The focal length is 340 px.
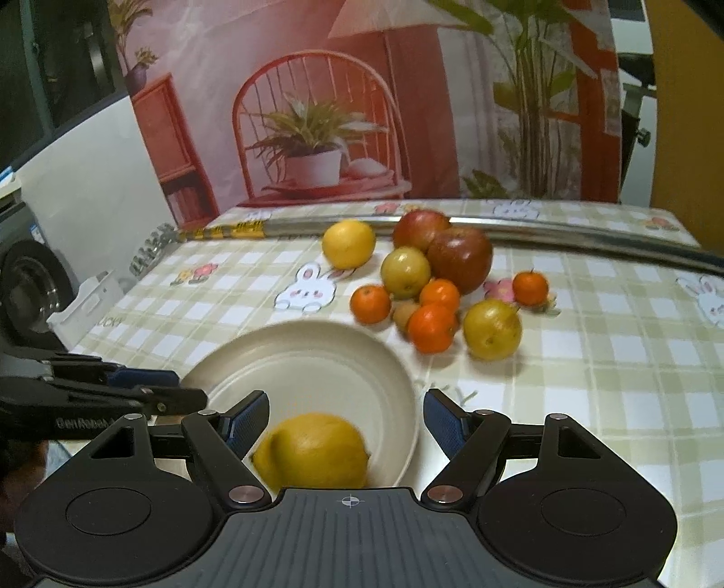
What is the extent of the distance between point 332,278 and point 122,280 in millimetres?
1352

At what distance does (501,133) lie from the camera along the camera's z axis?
574mm

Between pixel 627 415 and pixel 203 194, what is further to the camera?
pixel 203 194

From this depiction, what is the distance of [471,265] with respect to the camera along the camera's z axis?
0.283m

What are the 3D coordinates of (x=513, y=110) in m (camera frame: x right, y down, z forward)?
(0.334, -0.417, 0.531)

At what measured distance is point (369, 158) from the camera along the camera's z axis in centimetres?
70.1

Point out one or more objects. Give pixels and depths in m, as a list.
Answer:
- lemon (312,452): 0.155 m

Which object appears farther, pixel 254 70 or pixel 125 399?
pixel 254 70

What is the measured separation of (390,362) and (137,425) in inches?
7.21

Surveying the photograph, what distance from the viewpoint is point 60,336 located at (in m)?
0.887

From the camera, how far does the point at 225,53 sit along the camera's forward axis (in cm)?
58.0

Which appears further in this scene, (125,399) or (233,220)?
(233,220)

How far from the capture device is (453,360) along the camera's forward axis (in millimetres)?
254

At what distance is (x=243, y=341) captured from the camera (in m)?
0.288

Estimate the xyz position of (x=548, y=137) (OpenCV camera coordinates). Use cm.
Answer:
(41.3, -36.9, 53.5)

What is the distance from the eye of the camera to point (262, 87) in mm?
631

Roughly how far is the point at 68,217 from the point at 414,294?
61.97 inches

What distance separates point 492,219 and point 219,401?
352mm
